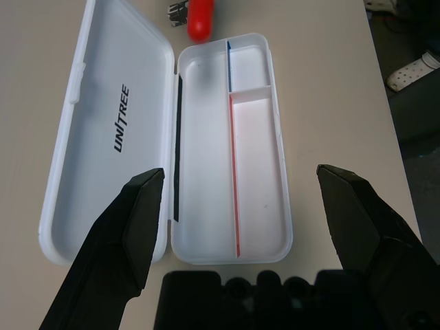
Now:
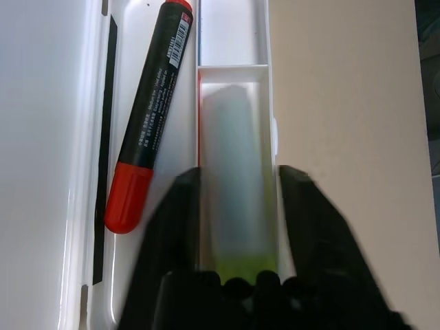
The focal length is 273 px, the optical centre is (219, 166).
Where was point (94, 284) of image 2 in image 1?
[174, 220]
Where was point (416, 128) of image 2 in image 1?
[382, 110]
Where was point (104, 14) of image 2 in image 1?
[175, 73]
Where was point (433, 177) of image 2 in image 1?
[398, 140]
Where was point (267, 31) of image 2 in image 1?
[272, 68]
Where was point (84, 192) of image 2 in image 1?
[167, 167]
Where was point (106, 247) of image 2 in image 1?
[180, 200]
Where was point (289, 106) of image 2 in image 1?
[290, 109]
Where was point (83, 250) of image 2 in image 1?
[168, 199]
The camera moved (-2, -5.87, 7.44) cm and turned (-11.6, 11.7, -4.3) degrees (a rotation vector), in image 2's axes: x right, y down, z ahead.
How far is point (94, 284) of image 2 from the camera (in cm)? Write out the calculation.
Match in image 1: (174, 220)
Lens distortion: small
With the camera's turn undone = (174, 220) rotated by (11.6, -11.7, 4.3) degrees = (113, 160)
Shift in y = 160 − 284 = -124 px
Pixels from centre = 160 − 166 = -6 px
Depth = (focal length × move down − pixels from centre × move ahead) ÷ shift = (273 × (-5.87) − (-6) × 7.44) ÷ (-124) = (-1602.51 − (-44.64)) ÷ (-124) = -1557.87 ÷ (-124) = 12.6 cm
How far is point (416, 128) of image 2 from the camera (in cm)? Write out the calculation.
Match in image 1: (382, 110)
Lens distortion: small
With the camera's turn undone = (382, 110) rotated by (11.6, -11.7, 4.3) degrees = (326, 68)
Shift in x = 326 − 416 = -90 px
Pixels from centre = 326 − 219 = 107 px
Depth = (focal length × move right − pixels from centre × move ahead) ÷ shift = (273 × (-2) − 107 × 7.44) ÷ (-90) = (-546 − 796.08) ÷ (-90) = -1342.08 ÷ (-90) = 14.9 cm
